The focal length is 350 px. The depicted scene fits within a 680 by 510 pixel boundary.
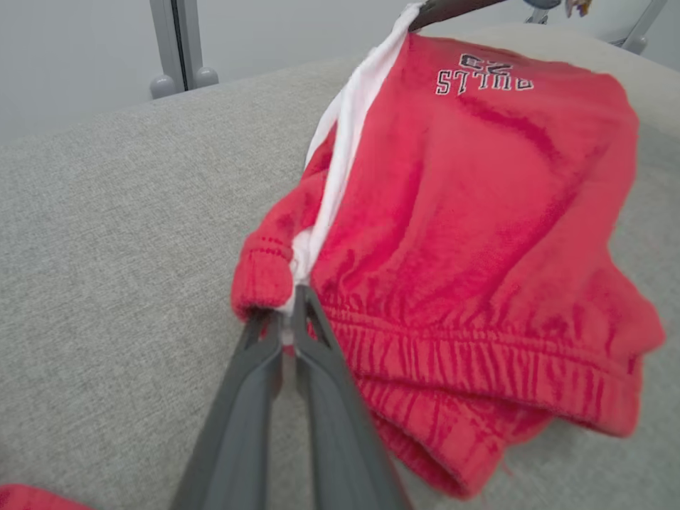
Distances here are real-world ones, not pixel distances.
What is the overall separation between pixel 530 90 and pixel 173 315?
24.5 centimetres

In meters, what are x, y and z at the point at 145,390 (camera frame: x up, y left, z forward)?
(-0.043, 0.062, 0.103)

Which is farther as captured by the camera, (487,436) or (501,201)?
(501,201)

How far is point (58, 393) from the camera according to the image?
0.317 ft

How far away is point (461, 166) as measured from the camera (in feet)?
0.603

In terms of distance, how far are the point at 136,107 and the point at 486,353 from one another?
264 millimetres

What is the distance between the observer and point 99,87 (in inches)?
17.84

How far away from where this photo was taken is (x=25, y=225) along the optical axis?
0.141 meters

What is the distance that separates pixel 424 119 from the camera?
0.210m

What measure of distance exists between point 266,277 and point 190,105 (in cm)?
21.0

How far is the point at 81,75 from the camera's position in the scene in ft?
1.412

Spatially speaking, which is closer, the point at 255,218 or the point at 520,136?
the point at 255,218

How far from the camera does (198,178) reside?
0.583 feet

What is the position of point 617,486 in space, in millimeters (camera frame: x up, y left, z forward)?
(-76, -91, 118)

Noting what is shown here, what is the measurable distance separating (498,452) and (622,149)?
0.181 metres

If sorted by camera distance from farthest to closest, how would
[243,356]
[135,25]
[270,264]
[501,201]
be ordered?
[135,25] → [501,201] → [270,264] → [243,356]

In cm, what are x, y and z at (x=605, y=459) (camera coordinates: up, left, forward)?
(-6.9, -9.0, 12.3)

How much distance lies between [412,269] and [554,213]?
7.9cm

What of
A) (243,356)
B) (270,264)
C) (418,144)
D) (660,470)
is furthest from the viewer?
(418,144)

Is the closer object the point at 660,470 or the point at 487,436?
the point at 487,436

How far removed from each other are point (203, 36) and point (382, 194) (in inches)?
20.11

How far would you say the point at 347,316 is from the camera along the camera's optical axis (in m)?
0.117

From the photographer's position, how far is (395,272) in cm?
13.2
